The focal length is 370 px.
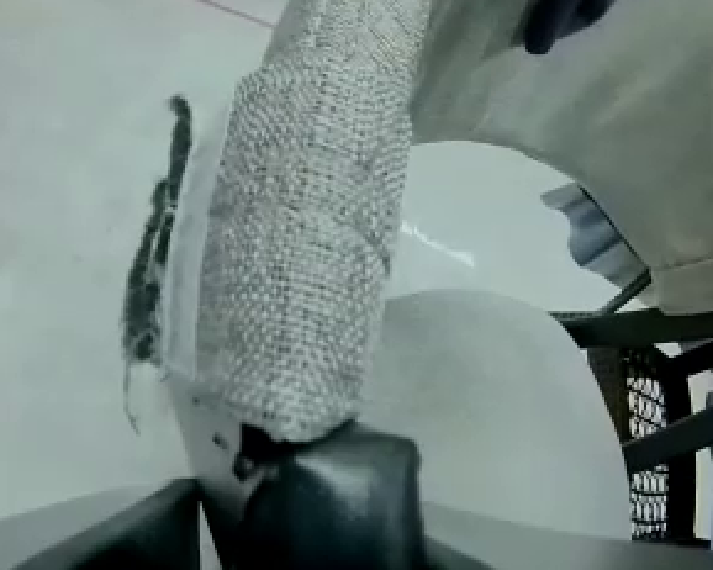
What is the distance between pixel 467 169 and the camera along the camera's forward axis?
1394mm

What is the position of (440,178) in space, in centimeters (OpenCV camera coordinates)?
(28.9, -35.5, 128.0)

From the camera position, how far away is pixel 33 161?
0.627m

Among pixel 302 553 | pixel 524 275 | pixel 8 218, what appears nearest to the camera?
pixel 302 553

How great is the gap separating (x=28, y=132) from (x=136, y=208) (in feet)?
1.199

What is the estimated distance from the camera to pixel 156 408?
1.973 feet

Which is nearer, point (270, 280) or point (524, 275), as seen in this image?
point (270, 280)

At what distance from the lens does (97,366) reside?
57.1 centimetres

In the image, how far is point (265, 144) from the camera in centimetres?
7.3

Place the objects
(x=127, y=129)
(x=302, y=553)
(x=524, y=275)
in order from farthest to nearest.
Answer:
(x=524, y=275) > (x=127, y=129) > (x=302, y=553)

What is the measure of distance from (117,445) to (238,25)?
4.293 feet

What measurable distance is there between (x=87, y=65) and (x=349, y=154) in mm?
1165

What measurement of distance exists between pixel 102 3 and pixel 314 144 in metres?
1.455

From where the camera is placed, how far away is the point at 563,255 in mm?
1510

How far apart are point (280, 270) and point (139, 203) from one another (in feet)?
2.673

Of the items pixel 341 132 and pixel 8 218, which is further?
pixel 8 218

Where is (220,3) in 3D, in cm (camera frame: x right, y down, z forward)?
(-42.8, -102.6, 111.4)

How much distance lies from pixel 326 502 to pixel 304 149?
0.216ft

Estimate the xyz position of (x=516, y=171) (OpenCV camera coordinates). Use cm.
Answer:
(68.4, -47.1, 157.3)

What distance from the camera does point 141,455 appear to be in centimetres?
55.9

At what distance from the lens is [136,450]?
0.558 m

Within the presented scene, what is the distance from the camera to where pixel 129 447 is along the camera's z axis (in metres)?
0.553

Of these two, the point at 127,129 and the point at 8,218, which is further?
the point at 127,129
